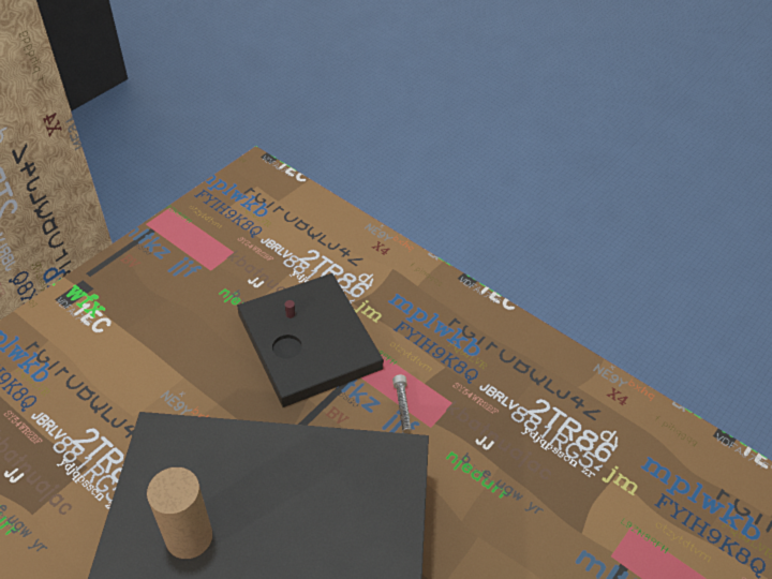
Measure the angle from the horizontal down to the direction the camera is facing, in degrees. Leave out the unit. 50
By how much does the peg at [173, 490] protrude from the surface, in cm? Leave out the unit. 4
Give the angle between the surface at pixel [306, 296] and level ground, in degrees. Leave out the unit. 0
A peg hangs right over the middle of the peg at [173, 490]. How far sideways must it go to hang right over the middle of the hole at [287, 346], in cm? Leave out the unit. 13
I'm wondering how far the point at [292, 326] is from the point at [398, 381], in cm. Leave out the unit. 7
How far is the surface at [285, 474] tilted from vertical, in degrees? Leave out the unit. 90
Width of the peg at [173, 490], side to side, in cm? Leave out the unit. 2
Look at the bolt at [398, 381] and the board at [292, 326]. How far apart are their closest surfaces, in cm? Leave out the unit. 1
